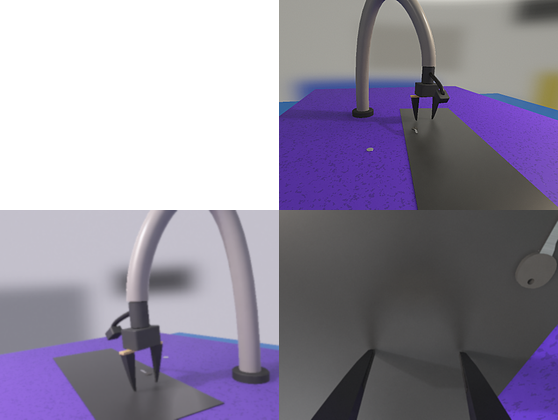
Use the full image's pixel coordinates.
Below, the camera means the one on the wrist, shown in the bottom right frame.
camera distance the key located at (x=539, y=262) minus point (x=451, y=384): -6.9 centimetres
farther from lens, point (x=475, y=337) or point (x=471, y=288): Point (x=475, y=337)
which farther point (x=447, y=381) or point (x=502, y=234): Point (x=447, y=381)
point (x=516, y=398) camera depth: 20.1 centimetres
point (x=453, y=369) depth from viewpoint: 17.3 centimetres
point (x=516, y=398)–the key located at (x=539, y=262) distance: 14.6 centimetres
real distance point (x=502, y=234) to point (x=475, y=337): 7.4 centimetres
